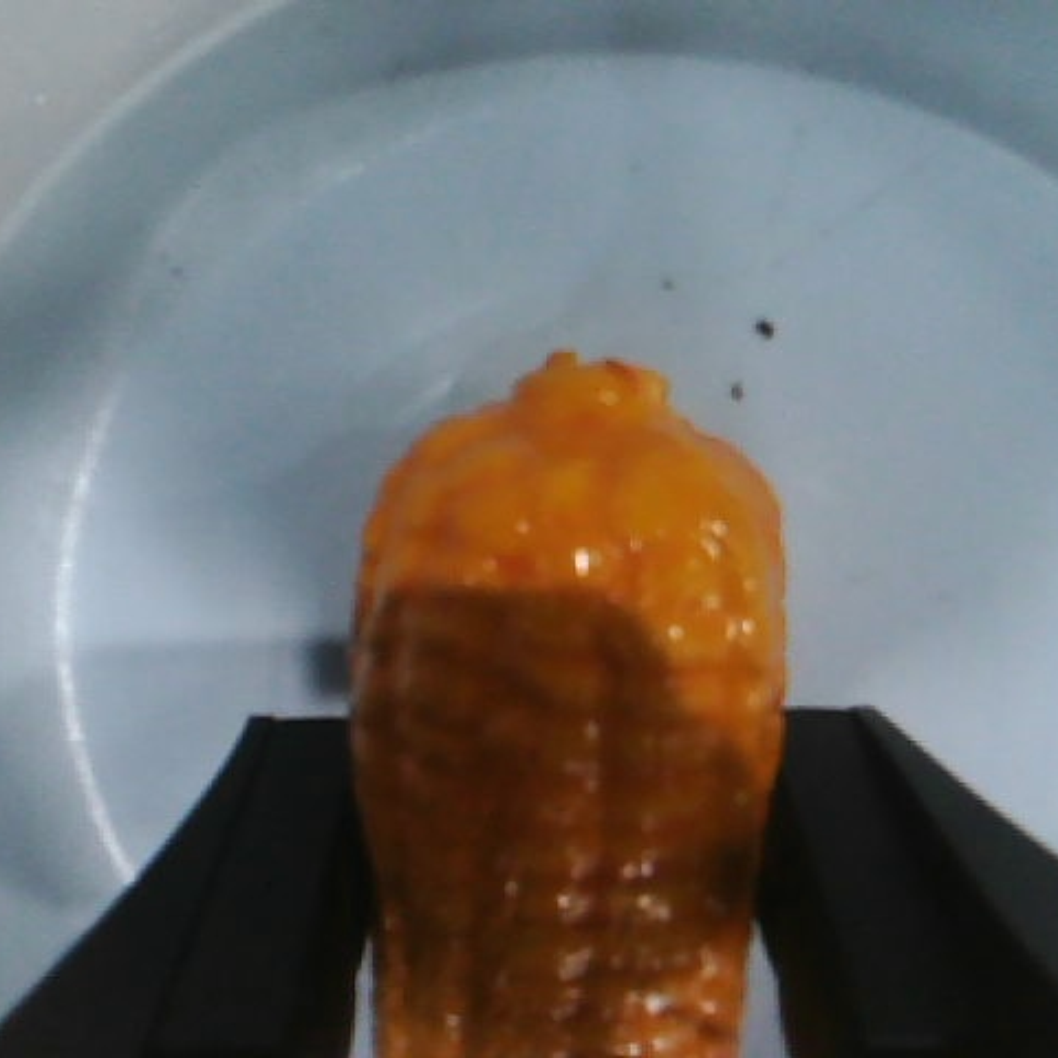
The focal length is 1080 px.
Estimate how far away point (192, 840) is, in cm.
9.0
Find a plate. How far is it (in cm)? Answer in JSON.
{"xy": [957, 296], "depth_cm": 12.5}
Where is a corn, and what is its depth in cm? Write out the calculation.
Location: (569, 677)
Opposite edges: (355, 705), (779, 705)
Span in the image = 779 - 355 = 424 px
Actual span: about 3.8 cm
Distance from the camera = focal length * actual span / span in the image = 1080 * 3.8 / 424 = 9.7 cm
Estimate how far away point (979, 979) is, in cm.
7.7
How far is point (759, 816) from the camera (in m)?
0.099
